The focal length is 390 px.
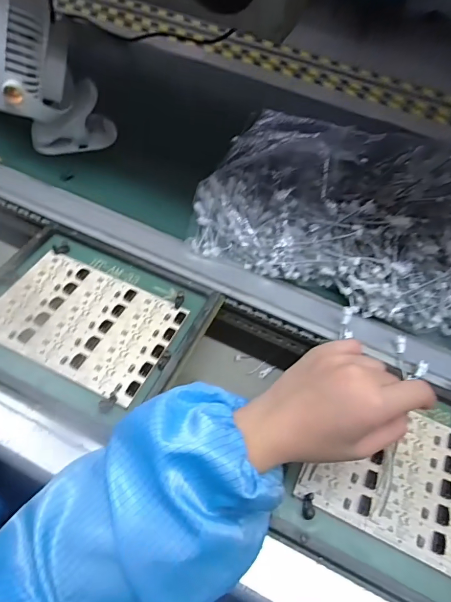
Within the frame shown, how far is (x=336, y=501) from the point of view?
1.085 feet

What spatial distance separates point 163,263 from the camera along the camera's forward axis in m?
0.473

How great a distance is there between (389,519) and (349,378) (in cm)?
16.4

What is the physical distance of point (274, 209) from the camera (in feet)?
1.663

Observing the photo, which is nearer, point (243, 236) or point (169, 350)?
point (169, 350)

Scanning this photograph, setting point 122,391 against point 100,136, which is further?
point 100,136

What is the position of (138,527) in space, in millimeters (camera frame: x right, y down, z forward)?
(-59, 155, 249)

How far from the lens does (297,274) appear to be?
45.9 cm

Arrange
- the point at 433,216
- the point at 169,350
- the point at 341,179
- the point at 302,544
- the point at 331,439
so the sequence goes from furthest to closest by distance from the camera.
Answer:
the point at 341,179 → the point at 433,216 → the point at 169,350 → the point at 302,544 → the point at 331,439

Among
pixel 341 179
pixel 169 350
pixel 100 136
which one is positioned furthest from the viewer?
pixel 100 136

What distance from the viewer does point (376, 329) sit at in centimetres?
44.0

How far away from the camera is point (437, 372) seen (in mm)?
402

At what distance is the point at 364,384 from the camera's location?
255 millimetres

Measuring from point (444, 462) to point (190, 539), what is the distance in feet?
0.838

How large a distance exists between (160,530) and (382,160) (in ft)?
1.687

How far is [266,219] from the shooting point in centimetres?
49.8

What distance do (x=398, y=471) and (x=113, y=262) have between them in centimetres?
38.1

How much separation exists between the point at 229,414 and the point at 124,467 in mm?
86

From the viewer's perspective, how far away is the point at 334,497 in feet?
1.090

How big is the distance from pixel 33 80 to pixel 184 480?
1.599ft

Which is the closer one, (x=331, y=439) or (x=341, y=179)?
(x=331, y=439)

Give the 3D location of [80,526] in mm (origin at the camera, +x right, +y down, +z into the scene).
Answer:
(-101, 158, 254)

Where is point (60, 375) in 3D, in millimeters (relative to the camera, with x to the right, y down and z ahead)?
(-166, 78, 378)
